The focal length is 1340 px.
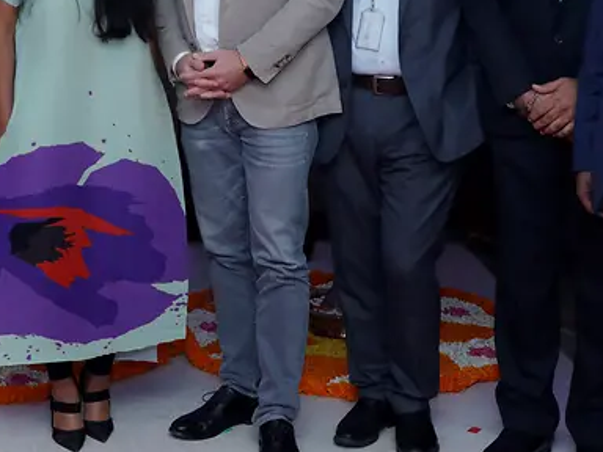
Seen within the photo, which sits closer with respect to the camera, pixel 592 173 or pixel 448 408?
pixel 592 173

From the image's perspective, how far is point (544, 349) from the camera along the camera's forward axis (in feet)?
11.3

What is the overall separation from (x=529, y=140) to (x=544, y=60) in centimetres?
20

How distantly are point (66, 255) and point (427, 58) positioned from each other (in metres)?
1.06

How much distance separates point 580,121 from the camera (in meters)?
3.01

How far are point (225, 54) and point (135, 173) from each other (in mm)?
447

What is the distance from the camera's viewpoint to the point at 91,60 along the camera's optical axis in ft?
10.9

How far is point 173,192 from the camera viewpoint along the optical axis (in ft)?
11.5

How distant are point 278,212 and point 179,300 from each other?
1.40 feet

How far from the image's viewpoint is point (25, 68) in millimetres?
3316

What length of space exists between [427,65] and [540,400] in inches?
35.6

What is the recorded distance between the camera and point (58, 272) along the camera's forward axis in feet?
11.4

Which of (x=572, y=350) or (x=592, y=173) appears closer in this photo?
(x=592, y=173)

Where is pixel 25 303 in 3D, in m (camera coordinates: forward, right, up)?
(3.46, -0.71, -0.20)

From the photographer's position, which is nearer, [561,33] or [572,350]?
[561,33]

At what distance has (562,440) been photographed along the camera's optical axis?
143 inches

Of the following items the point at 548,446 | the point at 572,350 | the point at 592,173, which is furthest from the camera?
the point at 572,350

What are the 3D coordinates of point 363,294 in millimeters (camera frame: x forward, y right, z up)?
(3593, 165, -180)

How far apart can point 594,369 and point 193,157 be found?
3.70 ft

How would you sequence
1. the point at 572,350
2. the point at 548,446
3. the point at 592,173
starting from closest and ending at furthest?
the point at 592,173, the point at 548,446, the point at 572,350

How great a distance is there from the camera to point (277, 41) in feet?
10.4

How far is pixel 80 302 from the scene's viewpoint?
11.4ft

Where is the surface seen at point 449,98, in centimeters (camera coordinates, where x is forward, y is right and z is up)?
(336, 37, 32)
